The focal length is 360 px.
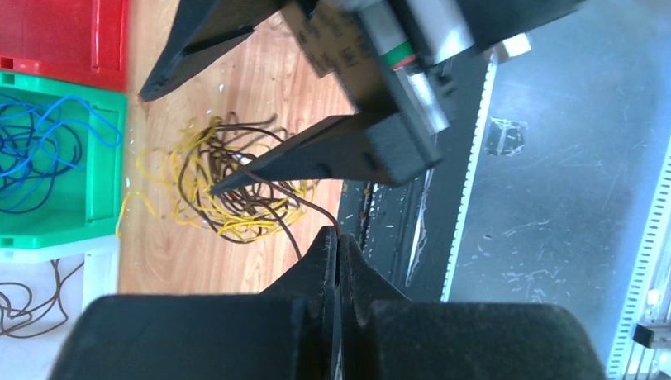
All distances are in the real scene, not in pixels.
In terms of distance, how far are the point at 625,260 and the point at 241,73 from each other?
618 mm

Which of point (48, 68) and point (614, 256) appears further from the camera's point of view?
point (614, 256)

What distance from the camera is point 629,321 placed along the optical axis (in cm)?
57.1

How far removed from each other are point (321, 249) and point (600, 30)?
542mm

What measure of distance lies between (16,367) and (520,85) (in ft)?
1.99

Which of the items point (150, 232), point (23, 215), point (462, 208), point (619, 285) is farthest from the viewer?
point (619, 285)

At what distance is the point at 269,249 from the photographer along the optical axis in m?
0.39

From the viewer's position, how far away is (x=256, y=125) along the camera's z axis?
0.36m

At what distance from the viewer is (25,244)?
25.3cm

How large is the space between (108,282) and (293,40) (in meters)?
0.28

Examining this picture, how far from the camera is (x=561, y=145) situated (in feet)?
1.55

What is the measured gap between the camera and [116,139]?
0.30 metres

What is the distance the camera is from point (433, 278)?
450mm

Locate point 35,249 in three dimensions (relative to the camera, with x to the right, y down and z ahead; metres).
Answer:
(-0.217, 0.043, 0.256)

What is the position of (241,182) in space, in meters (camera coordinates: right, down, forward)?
(-0.045, -0.003, 0.170)

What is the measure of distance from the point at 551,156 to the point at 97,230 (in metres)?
0.52

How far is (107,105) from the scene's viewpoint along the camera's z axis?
284 mm

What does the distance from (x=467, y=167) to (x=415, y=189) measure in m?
0.07

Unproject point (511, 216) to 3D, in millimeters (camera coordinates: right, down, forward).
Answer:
(233, 34, 467)

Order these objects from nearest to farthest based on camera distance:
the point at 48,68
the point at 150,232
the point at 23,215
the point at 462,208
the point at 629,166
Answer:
1. the point at 48,68
2. the point at 23,215
3. the point at 150,232
4. the point at 462,208
5. the point at 629,166

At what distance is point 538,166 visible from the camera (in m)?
0.47

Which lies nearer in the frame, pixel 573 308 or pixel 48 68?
pixel 48 68

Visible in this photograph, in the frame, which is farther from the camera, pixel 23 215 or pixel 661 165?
pixel 661 165
